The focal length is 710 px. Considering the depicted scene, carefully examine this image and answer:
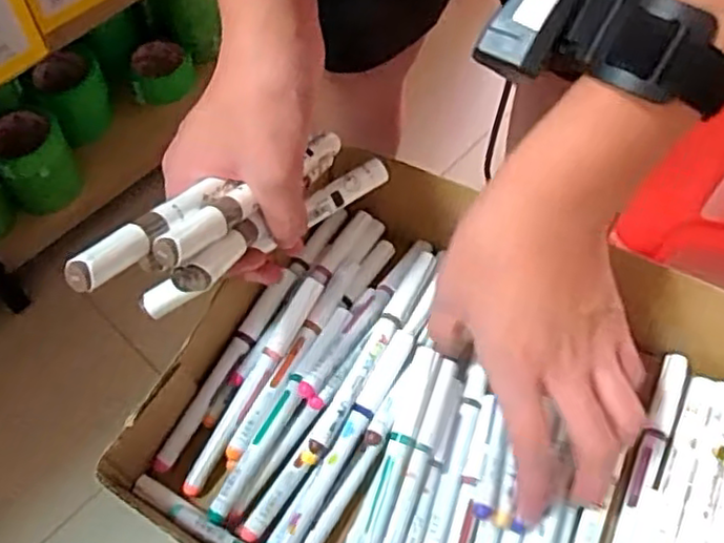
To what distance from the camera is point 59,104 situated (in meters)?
0.895

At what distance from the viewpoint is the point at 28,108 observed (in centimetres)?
85.0

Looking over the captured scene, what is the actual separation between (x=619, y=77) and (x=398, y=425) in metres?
0.201

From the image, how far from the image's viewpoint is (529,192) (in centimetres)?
32.3

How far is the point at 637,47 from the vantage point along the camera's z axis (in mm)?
278

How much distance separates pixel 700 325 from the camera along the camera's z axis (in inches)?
16.28

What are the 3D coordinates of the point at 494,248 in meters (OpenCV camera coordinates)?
(0.059, -0.011, 0.334)

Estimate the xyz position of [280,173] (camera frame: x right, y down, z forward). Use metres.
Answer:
(-0.039, -0.045, 0.321)

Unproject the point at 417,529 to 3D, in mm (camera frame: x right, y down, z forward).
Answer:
(26, 131, 375)

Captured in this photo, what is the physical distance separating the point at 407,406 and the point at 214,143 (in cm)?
17.2

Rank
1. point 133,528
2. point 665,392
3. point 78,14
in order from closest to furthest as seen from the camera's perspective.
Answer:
point 665,392 < point 78,14 < point 133,528

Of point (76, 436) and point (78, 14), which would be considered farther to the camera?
point (76, 436)

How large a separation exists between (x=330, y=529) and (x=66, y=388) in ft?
1.965

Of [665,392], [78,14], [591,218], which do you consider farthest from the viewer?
[78,14]

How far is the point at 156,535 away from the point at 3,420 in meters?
0.237

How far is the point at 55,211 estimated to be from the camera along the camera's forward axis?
2.894 ft

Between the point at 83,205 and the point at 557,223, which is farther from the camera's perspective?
the point at 83,205

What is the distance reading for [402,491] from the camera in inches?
14.79

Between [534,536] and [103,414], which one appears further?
[103,414]

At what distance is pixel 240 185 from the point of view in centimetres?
33.6

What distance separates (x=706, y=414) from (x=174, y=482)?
28.4 cm

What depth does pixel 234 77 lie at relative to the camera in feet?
1.029
